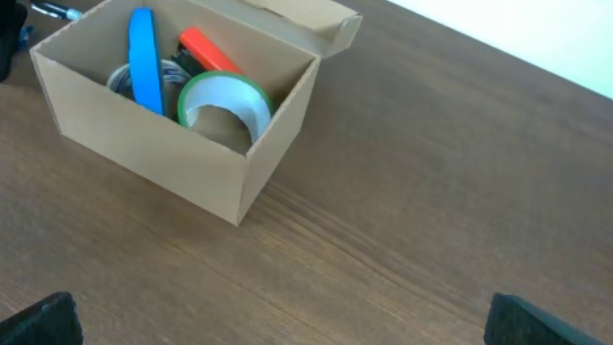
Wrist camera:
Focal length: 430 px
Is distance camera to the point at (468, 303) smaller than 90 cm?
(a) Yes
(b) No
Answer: a
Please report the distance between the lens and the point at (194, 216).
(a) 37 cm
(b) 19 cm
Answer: a
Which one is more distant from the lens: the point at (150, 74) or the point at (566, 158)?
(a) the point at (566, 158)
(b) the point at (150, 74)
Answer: a
